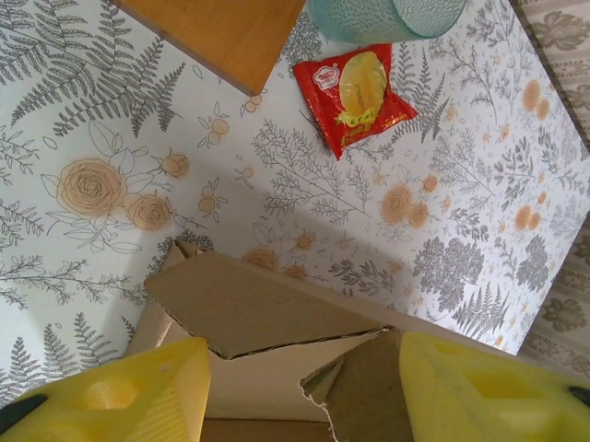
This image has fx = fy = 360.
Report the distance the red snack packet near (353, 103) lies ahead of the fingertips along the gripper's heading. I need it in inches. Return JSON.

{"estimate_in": 9.7}

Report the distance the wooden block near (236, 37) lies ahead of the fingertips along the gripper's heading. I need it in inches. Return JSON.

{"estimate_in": 8.2}

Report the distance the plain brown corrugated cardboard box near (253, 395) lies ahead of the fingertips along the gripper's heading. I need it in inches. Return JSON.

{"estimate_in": 6.7}

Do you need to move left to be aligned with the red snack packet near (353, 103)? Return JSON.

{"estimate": false}

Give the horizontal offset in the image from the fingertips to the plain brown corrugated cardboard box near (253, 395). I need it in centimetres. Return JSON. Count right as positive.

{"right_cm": -4.7}

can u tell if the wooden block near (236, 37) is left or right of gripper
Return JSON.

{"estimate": "left"}

